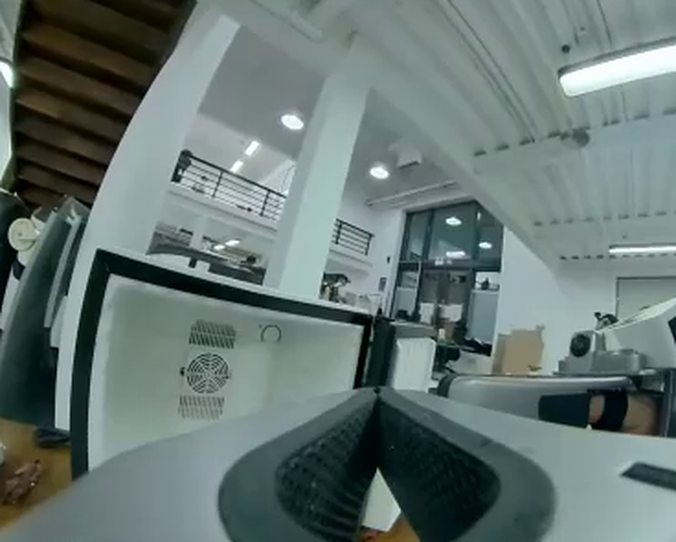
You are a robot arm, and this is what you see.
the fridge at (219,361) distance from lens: 0.55 metres.
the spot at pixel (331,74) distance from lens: 1.59 metres.
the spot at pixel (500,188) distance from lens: 2.70 metres.
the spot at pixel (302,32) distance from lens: 1.34 metres.
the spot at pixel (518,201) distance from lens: 3.01 metres.
